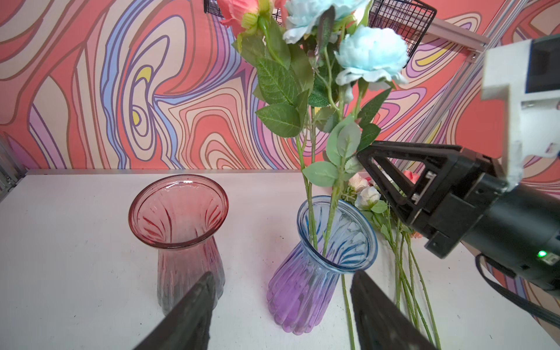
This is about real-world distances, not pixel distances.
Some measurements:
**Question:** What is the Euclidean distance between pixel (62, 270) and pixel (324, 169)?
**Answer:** Roughly 46.1 centimetres

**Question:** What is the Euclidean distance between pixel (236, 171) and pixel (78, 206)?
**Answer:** Roughly 36.5 centimetres

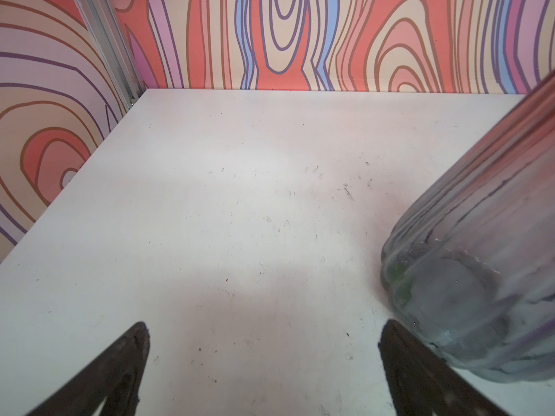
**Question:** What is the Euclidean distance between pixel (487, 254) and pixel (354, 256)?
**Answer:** Roughly 9.9 centimetres

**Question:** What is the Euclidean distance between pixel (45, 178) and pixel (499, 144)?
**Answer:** Roughly 43.3 centimetres

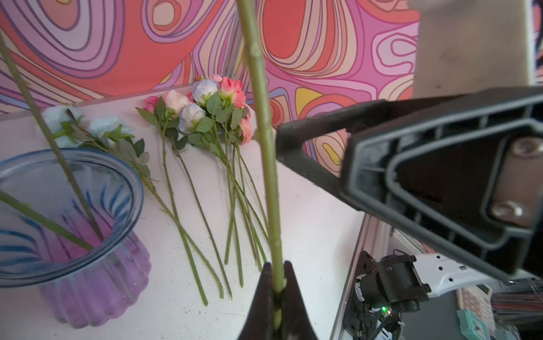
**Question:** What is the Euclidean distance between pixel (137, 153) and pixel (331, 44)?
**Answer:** Roughly 56.9 centimetres

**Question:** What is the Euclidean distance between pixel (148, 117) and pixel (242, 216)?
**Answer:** Roughly 30.9 centimetres

